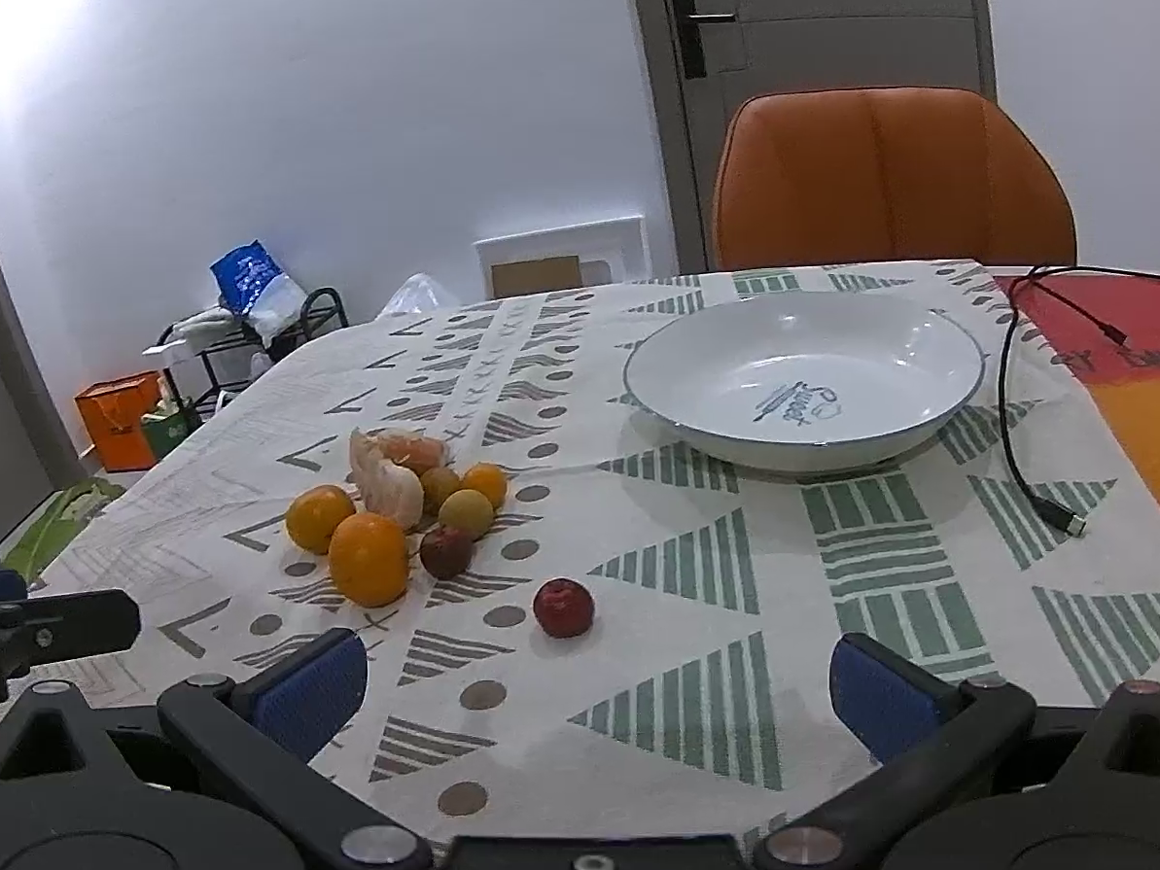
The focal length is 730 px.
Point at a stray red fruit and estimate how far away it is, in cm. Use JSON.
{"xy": [566, 609], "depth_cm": 29.1}
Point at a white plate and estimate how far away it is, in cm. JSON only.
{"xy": [798, 380], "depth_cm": 44.5}
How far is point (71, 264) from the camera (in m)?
2.125
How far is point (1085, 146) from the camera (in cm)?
110.1
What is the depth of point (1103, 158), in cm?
104.3
